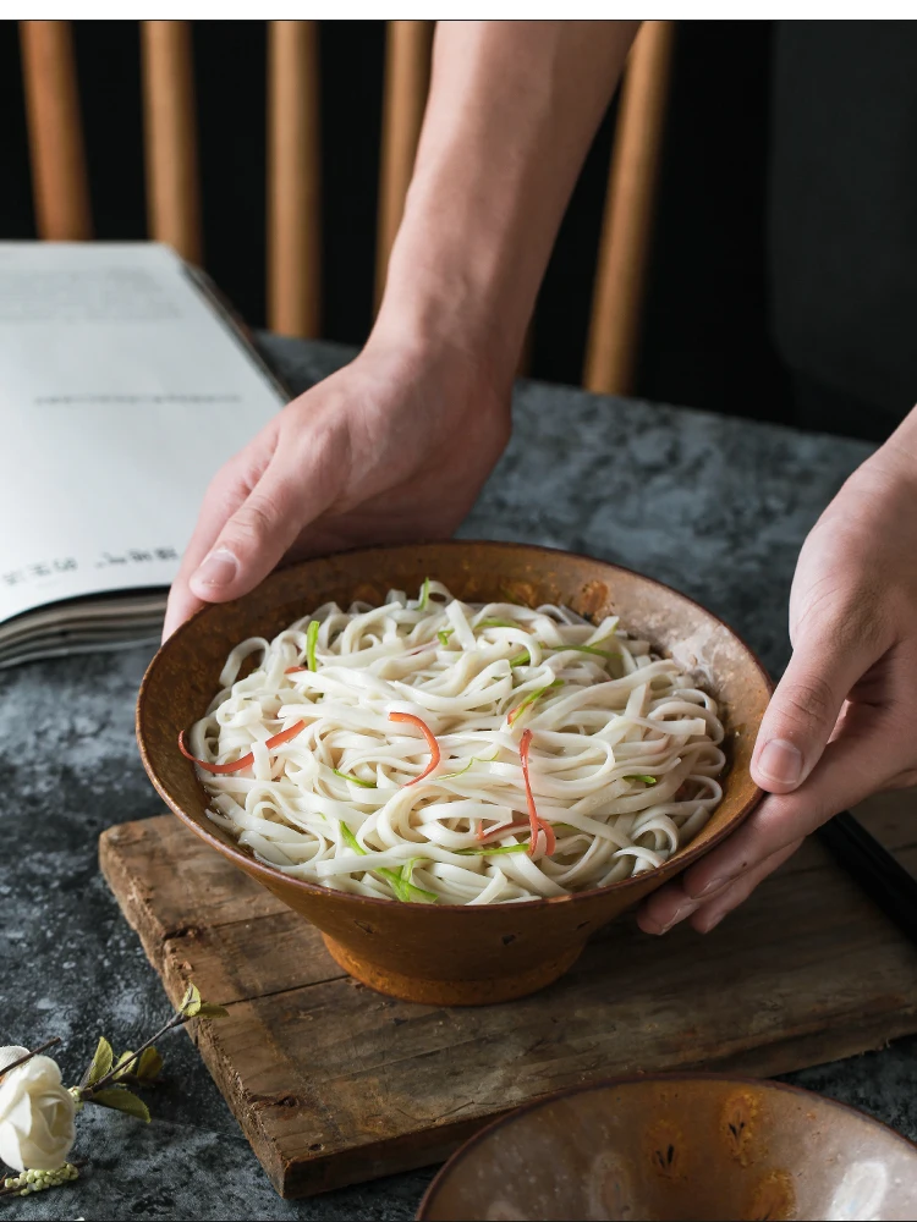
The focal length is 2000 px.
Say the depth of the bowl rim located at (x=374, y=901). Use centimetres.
56.8 centimeters
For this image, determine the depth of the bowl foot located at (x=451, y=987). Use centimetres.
63.2 centimeters
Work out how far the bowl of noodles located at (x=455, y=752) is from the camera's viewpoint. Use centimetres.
64.7 centimeters
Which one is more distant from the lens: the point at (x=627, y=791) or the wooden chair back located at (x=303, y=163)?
the wooden chair back located at (x=303, y=163)
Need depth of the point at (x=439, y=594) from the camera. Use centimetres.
74.7 centimeters
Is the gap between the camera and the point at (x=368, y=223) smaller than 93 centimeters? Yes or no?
no
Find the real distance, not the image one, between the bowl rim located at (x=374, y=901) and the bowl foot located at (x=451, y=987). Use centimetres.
7.7 centimeters
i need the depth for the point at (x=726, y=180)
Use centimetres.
134.9 centimeters
